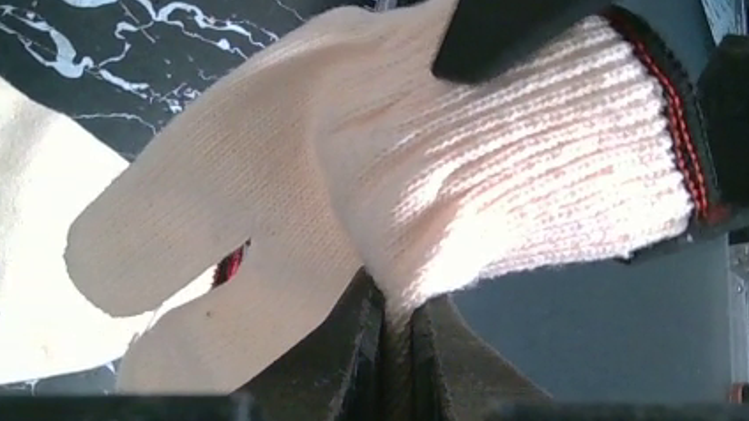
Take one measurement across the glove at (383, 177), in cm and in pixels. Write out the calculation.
Real span ≈ 12.9 cm
Endpoints: (101, 306), (641, 60)
Apparent span = √((641 - 101)² + (306 - 60)²) = 593 px
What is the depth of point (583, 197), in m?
0.13
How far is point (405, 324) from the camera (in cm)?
11.9
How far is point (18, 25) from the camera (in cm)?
34.4
